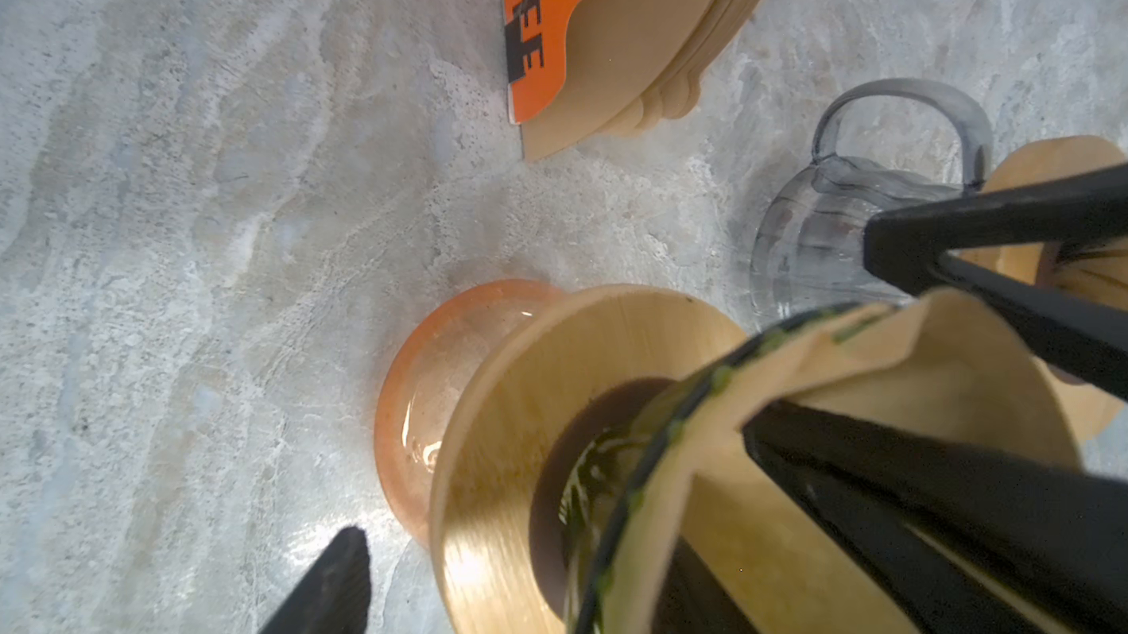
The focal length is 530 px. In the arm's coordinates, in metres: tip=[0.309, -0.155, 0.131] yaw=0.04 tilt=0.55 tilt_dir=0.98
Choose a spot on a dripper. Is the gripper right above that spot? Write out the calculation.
Dripper: pixel (500, 411)
Spot straight below the gripper: (474, 499)
Error right in the image ≈ 0.007 m
Error up in the image ≈ 0.017 m
Image right, in the arm's axes = (cos(yaw), sin(yaw)) = (cos(0.04), sin(0.04)) = (0.999, 0.040)
Image up, in the arm's axes = (-sin(yaw), cos(yaw)) = (-0.040, 0.999)
Move = error right × image right + error up × image up = 0.007 × (0.999, 0.040) + 0.017 × (-0.040, 0.999) = (0.006, 0.017) m
Target = tip + move = (0.309, -0.155) + (0.006, 0.017) = (0.315, -0.138) m
Length of the move = √(0.006² + 0.017²) = 0.018 m
Lined up (within 0.02 m)? 0.018 < 0.02, so yes
